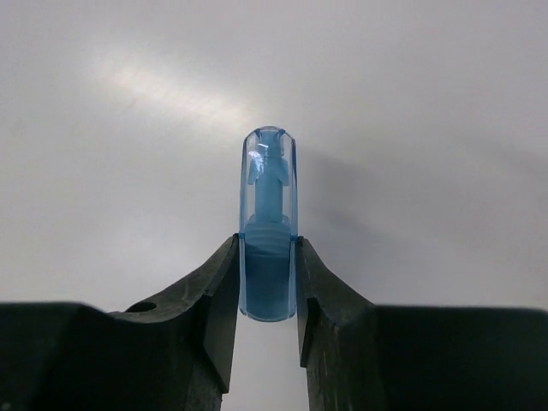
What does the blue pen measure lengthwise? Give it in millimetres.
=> Approximately 79 millimeters
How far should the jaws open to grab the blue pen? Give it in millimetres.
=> Approximately 23 millimeters
